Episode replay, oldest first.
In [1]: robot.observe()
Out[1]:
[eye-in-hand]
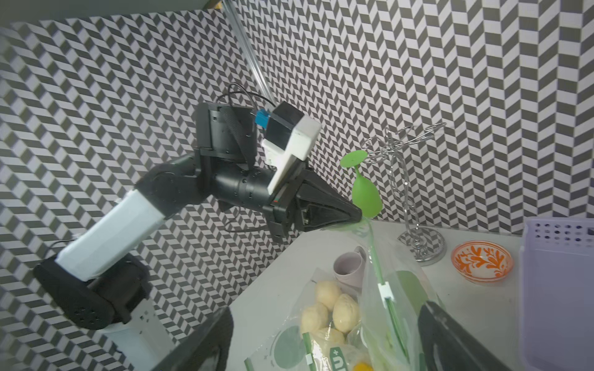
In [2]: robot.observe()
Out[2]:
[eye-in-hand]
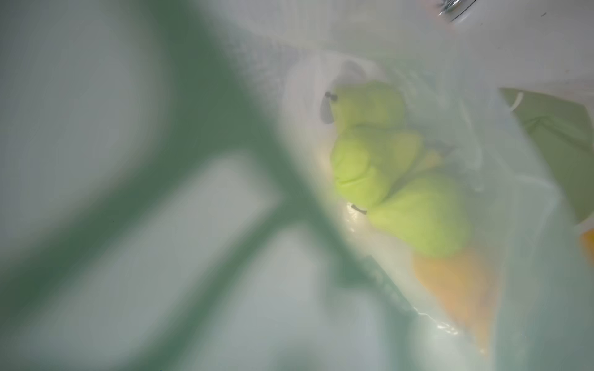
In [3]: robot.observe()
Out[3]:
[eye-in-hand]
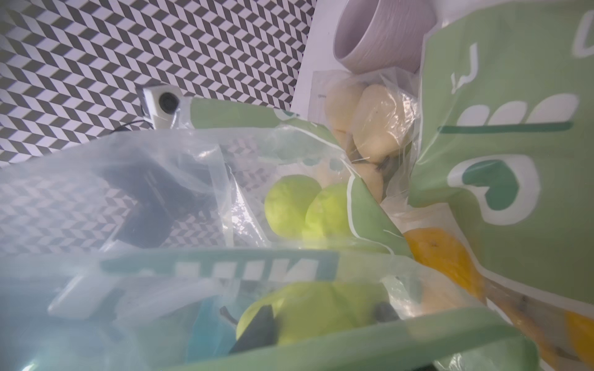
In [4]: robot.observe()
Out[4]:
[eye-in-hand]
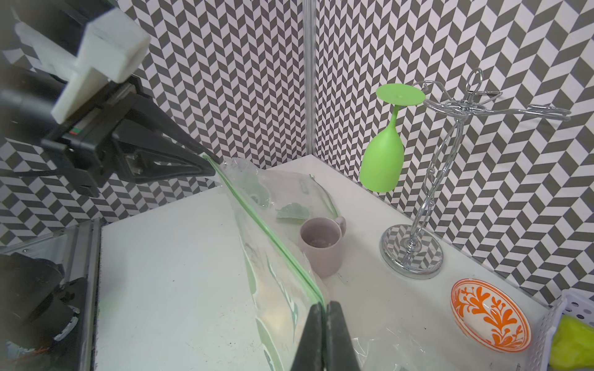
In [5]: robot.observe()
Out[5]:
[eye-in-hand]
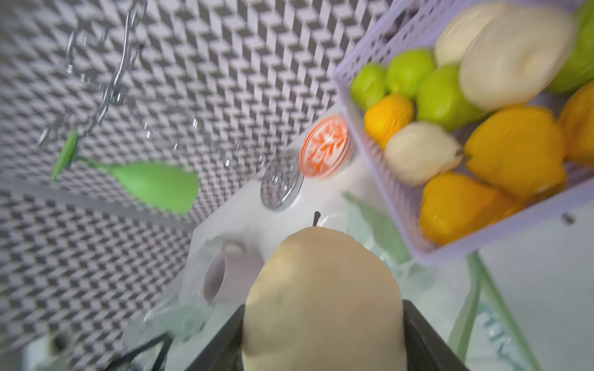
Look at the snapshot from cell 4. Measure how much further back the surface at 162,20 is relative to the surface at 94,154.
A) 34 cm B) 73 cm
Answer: A
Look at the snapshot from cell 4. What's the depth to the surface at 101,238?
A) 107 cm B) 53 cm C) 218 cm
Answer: B
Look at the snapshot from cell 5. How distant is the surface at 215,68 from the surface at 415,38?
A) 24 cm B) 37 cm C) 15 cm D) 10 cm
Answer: B
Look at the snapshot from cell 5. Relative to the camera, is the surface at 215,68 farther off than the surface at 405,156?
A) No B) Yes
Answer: B
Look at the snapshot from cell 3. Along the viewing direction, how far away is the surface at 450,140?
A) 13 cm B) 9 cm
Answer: A
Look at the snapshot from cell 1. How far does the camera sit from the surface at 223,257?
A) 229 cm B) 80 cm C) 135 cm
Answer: B
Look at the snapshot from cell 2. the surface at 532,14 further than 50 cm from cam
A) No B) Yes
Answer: A
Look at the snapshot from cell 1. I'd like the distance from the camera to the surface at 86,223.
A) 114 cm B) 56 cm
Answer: B
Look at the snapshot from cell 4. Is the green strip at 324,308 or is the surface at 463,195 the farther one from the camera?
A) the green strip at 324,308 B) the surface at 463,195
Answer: B
